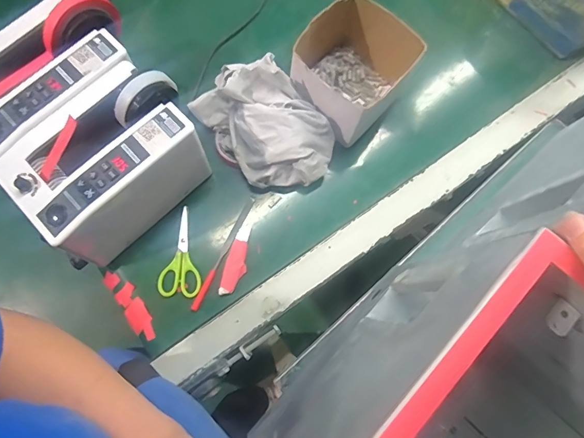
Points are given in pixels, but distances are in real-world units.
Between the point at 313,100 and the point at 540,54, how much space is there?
1.372ft

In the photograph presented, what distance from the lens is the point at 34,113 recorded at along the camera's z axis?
1.467 feet

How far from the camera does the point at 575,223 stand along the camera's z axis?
0.901 feet

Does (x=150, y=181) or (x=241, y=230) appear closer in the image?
(x=150, y=181)

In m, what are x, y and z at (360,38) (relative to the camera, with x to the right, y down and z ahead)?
(0.108, -0.291, 0.648)

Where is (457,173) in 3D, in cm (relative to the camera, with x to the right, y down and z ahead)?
(24.6, -6.8, 61.0)

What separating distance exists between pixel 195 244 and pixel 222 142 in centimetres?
15.8

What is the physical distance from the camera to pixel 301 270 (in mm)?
564

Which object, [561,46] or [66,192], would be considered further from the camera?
[561,46]

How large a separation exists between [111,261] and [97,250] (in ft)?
0.104

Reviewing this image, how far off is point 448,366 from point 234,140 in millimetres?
419

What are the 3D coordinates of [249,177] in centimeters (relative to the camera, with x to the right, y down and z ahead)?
(-6.2, -5.9, 56.2)

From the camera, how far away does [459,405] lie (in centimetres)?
54.7

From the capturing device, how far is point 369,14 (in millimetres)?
577

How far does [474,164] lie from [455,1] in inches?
11.67

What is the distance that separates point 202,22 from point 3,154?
376 mm

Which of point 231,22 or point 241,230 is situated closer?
point 241,230

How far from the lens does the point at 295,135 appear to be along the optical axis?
529 millimetres

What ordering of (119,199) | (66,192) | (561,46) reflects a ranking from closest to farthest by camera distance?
(66,192) → (119,199) → (561,46)

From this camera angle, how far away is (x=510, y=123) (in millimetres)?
636

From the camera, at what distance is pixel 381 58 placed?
25.02 inches

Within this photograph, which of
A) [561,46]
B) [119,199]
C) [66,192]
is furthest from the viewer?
[561,46]

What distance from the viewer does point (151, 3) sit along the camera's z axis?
653mm
